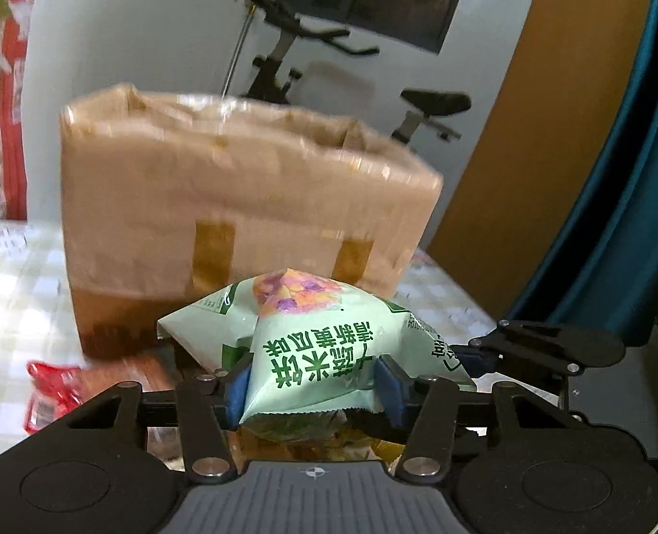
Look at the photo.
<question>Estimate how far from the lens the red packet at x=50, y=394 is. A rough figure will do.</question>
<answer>22 centimeters.</answer>
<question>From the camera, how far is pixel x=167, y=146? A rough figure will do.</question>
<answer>20 centimeters.</answer>
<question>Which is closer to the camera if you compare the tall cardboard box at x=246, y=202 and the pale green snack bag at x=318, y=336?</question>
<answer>The pale green snack bag.</answer>
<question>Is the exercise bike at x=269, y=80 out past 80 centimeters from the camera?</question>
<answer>Yes.</answer>
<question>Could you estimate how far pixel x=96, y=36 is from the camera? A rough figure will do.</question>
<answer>78 centimeters.</answer>
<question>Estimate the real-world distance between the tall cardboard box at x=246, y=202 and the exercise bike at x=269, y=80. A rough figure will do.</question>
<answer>120 centimeters.</answer>
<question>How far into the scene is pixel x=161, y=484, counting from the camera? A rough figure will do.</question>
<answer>5 centimeters.</answer>
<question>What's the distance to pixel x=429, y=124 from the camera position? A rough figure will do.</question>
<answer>108 centimeters.</answer>
